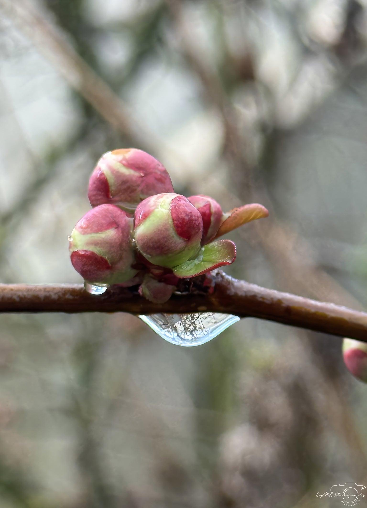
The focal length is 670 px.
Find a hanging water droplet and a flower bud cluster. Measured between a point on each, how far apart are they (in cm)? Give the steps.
Hanging water droplet: pixel (189, 326), depth ≈ 7.0 cm
Flower bud cluster: pixel (150, 227), depth ≈ 6.1 cm
Offset in the image plane ≈ 1.1 cm
Depth offset = 7.0 - 6.1 = 0.9 cm
Straight-line distance = √(offset in the image plane² + depth offset²) = √(1.1² + 0.9²) = 1.4 cm
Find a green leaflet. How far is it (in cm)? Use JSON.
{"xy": [208, 259], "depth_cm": 6.3}
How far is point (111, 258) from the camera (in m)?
0.063
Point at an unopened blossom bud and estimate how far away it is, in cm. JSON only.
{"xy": [127, 179], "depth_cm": 6.7}
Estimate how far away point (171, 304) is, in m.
0.064
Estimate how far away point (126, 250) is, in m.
0.064
